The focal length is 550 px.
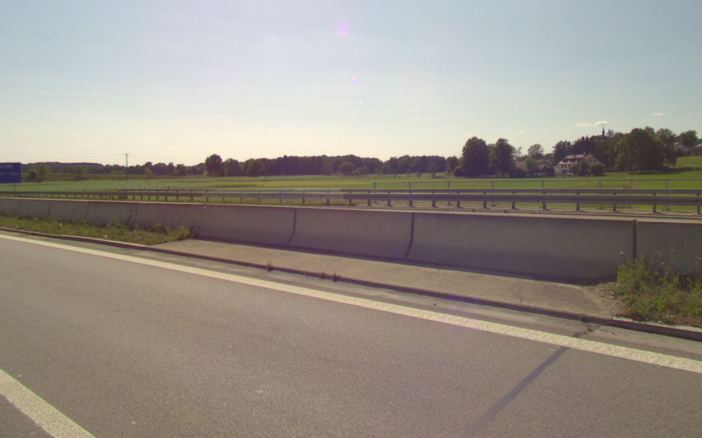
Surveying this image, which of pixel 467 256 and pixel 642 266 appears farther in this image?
pixel 467 256

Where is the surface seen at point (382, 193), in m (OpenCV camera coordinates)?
(1.59, -1.23, 26.97)

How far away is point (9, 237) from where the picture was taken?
55.1 ft

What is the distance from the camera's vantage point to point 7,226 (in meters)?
20.8

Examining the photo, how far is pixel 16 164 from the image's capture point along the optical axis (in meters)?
74.5

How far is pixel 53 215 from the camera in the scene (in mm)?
20664

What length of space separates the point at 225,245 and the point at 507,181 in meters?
14.8

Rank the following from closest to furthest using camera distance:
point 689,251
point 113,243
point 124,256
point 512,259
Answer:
1. point 689,251
2. point 512,259
3. point 124,256
4. point 113,243

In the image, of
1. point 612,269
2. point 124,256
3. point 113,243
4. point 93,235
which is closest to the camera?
point 612,269

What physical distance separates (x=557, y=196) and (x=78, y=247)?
16.1 metres

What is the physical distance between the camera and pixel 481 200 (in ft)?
75.3

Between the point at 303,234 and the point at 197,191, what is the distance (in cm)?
2949

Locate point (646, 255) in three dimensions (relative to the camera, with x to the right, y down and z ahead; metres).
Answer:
(3.64, 0.43, 6.67)

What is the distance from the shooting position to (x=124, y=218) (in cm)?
1655

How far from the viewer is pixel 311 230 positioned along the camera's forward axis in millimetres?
10909

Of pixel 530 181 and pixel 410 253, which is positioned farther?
pixel 530 181

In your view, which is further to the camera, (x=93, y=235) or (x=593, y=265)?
(x=93, y=235)

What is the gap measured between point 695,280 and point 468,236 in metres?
3.17

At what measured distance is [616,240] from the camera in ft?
22.7

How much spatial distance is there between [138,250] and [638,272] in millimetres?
10238

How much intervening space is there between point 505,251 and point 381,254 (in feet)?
7.47

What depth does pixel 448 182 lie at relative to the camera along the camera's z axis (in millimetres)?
25387

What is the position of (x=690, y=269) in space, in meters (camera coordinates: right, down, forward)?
(3.88, 0.57, 6.17)
